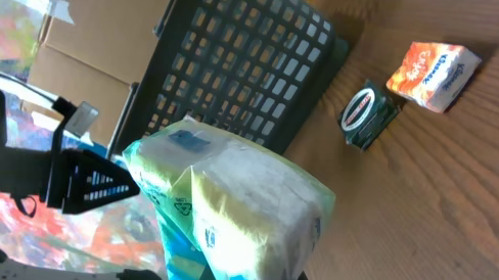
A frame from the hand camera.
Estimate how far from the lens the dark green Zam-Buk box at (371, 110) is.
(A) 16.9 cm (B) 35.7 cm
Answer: B
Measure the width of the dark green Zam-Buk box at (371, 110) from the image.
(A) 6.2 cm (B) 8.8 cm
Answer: A
